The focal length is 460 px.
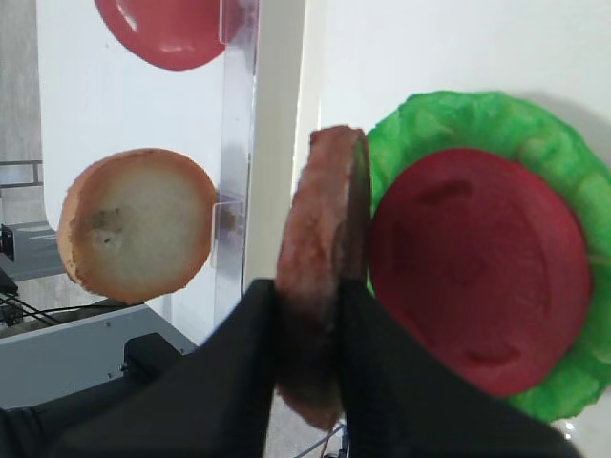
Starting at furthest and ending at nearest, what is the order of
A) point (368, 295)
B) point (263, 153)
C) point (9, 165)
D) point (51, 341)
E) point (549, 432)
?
point (9, 165) > point (51, 341) > point (263, 153) > point (368, 295) > point (549, 432)

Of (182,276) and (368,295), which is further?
(182,276)

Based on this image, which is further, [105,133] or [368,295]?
[105,133]

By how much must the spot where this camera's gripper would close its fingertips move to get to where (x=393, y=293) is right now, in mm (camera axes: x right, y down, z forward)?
(34, 6, 59)

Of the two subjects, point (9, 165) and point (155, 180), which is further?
point (9, 165)

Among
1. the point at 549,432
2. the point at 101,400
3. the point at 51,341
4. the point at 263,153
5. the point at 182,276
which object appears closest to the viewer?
the point at 549,432

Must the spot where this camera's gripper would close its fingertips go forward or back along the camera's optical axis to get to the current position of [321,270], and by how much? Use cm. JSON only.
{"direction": "back", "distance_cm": 1.7}

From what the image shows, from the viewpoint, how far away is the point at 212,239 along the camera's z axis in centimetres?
28.0

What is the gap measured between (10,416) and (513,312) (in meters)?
0.372

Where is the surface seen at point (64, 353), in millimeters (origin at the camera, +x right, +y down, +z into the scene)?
(-422, 241, 814)

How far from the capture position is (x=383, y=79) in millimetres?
214

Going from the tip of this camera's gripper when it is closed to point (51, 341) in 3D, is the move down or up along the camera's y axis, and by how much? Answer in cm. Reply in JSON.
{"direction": "down", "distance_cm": 19.1}

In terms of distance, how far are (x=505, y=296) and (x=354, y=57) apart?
0.436 ft

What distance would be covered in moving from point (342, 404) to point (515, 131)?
102 millimetres

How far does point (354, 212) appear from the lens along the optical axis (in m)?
0.122

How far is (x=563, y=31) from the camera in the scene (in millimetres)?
160

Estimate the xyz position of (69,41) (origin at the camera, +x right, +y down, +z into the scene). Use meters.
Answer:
(-0.250, -0.181, 0.492)

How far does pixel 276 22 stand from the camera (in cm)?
23.7

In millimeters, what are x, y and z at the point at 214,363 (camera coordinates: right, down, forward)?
(-16, 25, 79)

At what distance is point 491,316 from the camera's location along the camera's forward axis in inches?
6.04

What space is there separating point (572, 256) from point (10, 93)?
4713 millimetres

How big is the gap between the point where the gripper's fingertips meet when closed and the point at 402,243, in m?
0.066

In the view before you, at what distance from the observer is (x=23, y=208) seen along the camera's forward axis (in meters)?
3.802

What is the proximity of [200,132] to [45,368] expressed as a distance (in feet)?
2.197

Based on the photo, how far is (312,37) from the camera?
0.798 ft

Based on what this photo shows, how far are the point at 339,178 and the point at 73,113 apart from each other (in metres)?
0.477

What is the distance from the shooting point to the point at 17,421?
1.141 feet
